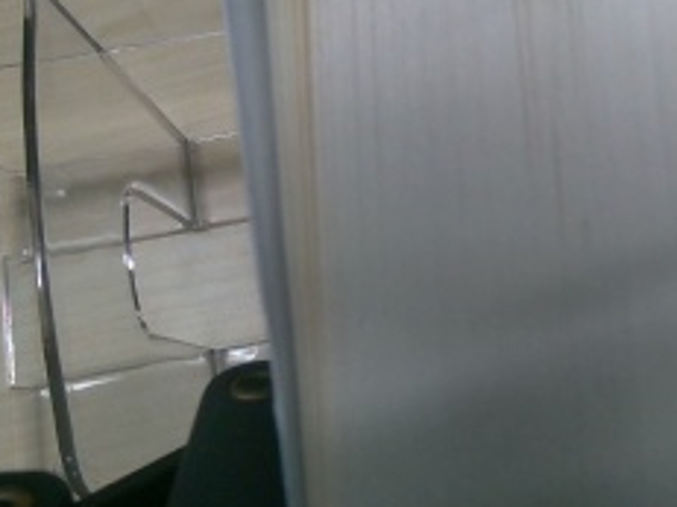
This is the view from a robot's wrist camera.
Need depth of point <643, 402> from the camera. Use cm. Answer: About 5.5 cm.
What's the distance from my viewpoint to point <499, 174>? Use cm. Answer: About 5.7 cm.
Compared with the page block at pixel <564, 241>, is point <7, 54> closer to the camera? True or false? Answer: False.
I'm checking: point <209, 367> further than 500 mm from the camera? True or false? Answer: False.
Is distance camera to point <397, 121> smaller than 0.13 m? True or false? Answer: True.
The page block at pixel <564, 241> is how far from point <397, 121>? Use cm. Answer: About 1.9 cm.
